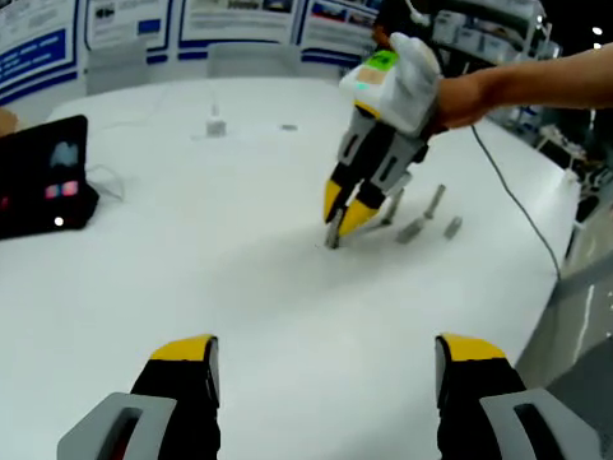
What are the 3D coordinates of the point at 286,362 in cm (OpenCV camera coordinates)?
(-1.8, 11.1, 20.7)

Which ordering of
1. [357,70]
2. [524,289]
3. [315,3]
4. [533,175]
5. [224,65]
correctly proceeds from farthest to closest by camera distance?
[315,3], [224,65], [533,175], [524,289], [357,70]

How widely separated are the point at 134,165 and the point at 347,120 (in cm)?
54.0

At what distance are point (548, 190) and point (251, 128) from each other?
0.992m

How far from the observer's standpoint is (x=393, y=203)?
343 mm

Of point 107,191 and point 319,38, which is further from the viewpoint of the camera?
point 319,38

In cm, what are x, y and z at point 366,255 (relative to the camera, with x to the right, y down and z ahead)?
(7.1, 3.1, 31.5)

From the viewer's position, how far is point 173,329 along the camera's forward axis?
0.208 meters

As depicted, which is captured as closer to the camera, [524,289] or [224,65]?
[524,289]

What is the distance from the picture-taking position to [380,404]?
0.184m

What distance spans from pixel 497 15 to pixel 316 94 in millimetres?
2333

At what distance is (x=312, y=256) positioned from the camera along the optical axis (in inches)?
11.87

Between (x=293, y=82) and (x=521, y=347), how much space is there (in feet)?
3.630

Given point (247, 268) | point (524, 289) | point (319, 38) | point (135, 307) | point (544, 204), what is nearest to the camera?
point (135, 307)

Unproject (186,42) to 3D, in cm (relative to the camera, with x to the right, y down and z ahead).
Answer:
(-92.6, -137.0, 151.8)

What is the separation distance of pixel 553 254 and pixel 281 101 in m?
0.807

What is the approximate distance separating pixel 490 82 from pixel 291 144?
0.376m

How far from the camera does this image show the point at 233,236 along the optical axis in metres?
0.305

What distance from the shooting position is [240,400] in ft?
0.573

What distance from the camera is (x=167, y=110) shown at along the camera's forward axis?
0.582 meters

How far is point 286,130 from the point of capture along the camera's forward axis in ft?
1.840

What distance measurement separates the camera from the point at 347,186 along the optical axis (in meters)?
0.282

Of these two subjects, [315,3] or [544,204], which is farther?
[315,3]
